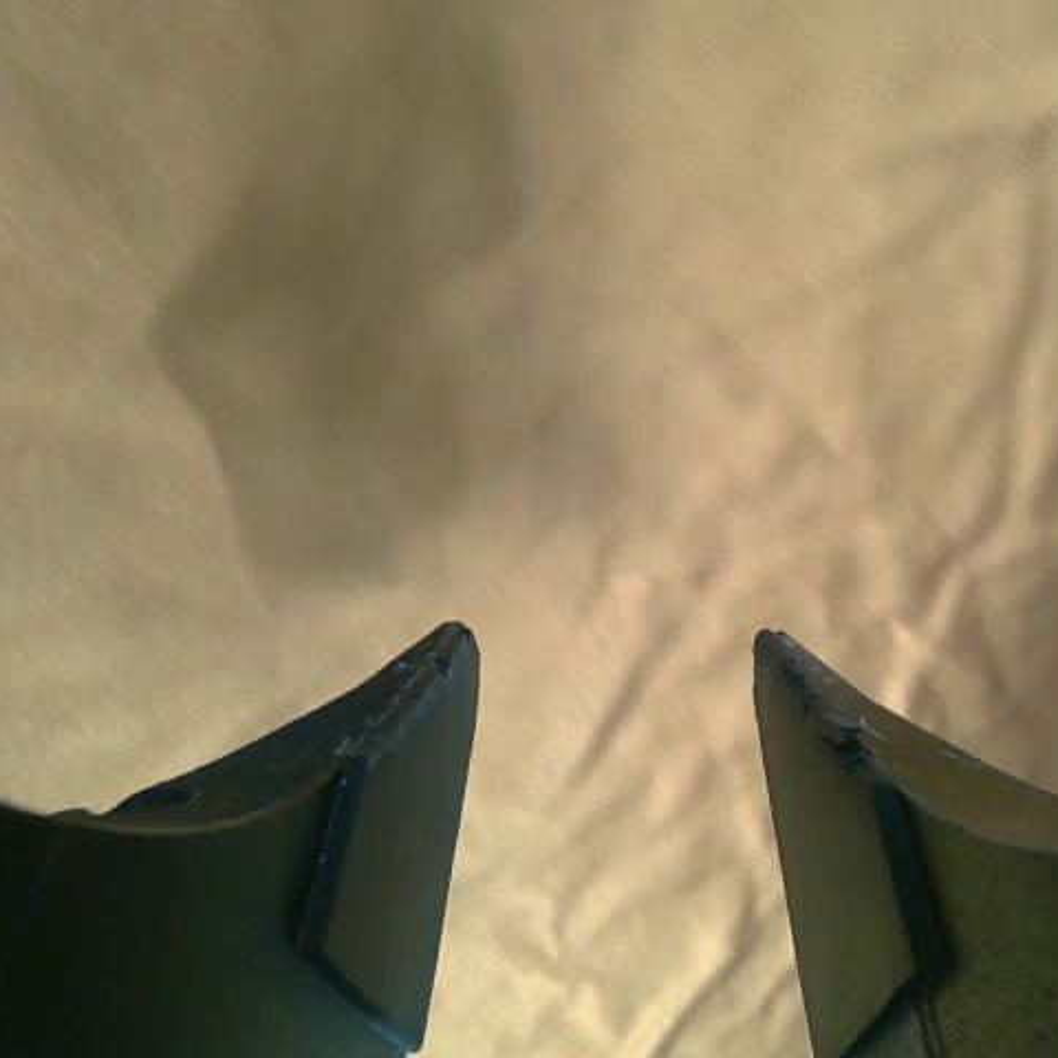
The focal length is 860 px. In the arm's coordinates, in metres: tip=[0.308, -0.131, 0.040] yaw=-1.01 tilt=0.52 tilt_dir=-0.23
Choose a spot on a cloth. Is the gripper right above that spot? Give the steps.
Cloth: pixel (620, 336)
Where the gripper would land: (567, 566)
Error right in the picture ≈ 0.010 m
Error up in the picture ≈ 0.047 m
Picture right, in the arm's axes = (cos(yaw), sin(yaw)) = (cos(-1.01), sin(-1.01)) = (0.532, -0.847)
Picture up, in the arm's axes = (-sin(yaw), cos(yaw)) = (0.847, 0.532)
Move = error right × picture right + error up × picture up = 0.010 × (0.532, -0.847) + 0.047 × (0.847, 0.532) = (0.045, 0.017) m
Target = tip + move = (0.308, -0.131) + (0.045, 0.017) = (0.353, -0.114) m
Length of the move = √(0.045² + 0.017²) = 0.048 m
Lined up (within 0.02 m)? 0.048 ≥ 0.02, so no
